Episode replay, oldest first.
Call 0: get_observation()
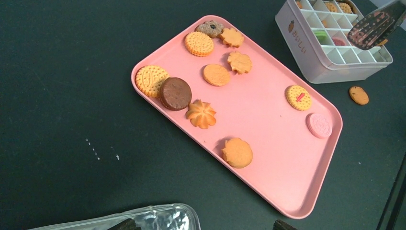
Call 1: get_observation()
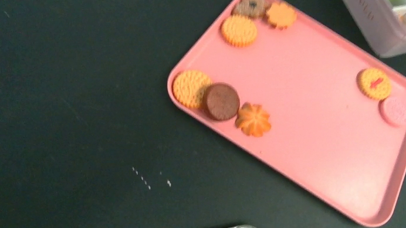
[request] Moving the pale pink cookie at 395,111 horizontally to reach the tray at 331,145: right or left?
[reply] Left.
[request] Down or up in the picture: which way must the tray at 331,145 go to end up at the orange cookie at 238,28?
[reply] Up.
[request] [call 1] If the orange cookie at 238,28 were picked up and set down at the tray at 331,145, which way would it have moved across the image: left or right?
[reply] Right.
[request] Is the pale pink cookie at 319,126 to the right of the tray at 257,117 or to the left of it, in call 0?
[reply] Right.
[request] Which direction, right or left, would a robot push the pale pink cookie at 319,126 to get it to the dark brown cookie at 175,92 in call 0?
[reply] Left.
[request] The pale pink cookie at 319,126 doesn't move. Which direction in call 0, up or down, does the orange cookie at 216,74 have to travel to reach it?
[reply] Down.
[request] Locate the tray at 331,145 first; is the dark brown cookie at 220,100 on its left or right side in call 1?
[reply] Left.
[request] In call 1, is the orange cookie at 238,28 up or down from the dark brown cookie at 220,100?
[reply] Up.
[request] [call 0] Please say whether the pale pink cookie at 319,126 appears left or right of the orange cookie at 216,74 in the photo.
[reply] Right.
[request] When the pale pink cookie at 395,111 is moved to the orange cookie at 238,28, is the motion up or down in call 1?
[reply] Up.
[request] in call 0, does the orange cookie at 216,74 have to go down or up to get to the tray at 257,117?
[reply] Down.
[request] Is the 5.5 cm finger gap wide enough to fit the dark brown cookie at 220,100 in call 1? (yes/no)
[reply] Yes.
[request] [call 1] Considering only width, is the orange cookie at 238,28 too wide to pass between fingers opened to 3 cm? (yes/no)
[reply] Yes.
